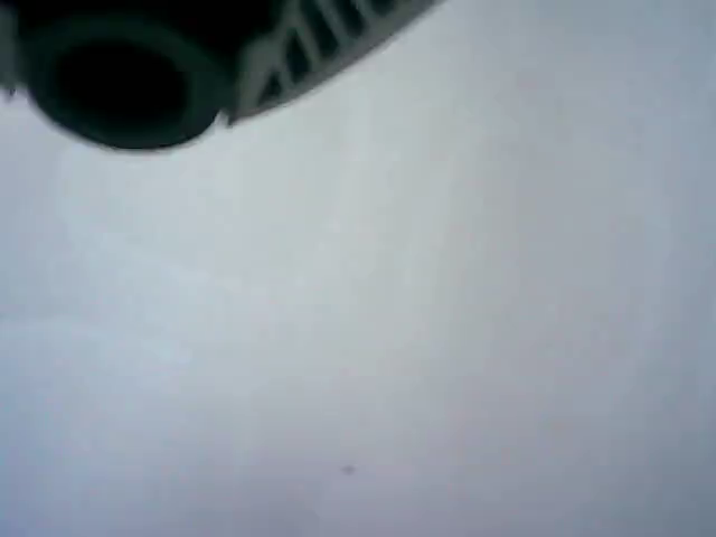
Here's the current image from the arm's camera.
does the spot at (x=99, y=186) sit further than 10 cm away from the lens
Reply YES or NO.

YES.

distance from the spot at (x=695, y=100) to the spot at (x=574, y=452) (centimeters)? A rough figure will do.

17 cm.

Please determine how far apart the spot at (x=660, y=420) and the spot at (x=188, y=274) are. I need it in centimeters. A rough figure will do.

24 cm.

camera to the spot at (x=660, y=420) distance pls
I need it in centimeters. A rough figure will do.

24 cm.

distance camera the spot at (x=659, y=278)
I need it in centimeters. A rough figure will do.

23 cm.

